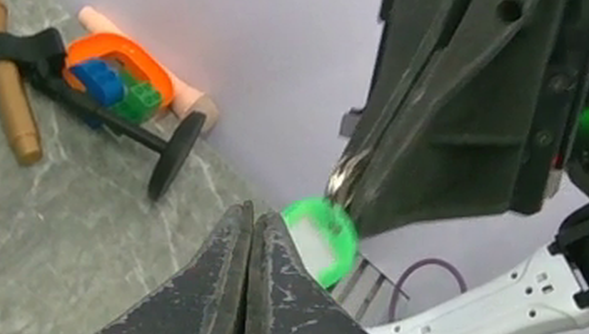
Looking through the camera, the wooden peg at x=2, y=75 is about 766 mm away.
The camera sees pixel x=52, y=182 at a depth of 758 mm.
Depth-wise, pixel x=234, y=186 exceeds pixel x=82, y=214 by 157 mm.
